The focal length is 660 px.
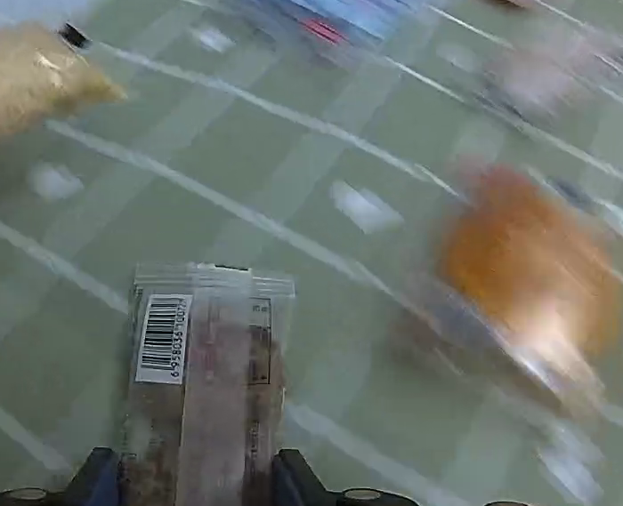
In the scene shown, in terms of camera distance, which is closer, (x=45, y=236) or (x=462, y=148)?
(x=45, y=236)

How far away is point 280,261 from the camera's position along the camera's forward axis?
210 millimetres

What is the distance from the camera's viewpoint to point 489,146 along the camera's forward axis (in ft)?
0.82

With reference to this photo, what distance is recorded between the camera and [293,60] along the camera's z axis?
0.892 feet

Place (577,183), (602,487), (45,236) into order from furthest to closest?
(577,183), (45,236), (602,487)

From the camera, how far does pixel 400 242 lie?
0.22 meters

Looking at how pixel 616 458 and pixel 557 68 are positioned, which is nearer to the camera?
pixel 616 458

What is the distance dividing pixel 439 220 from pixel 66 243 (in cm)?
12.6

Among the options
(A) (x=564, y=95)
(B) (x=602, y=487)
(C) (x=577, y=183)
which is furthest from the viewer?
(A) (x=564, y=95)

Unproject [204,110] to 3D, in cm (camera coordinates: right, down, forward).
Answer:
(-4.0, -5.5, 25.0)

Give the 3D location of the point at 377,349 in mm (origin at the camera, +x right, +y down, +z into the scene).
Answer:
(20, 28, 194)

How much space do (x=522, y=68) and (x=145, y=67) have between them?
167 millimetres

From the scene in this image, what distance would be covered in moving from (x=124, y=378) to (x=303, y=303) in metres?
0.06

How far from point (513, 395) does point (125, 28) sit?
0.23 meters

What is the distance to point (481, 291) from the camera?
7.30 inches

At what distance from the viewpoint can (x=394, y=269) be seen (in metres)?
0.21

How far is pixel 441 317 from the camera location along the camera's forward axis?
202mm

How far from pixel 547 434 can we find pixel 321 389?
0.225ft

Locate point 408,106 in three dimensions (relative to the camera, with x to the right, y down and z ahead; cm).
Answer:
(4.0, -5.8, 25.9)

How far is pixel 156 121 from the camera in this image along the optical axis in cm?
24.6

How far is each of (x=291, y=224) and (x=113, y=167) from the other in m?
0.07

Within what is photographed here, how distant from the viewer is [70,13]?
0.29 metres

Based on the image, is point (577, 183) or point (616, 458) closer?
point (616, 458)
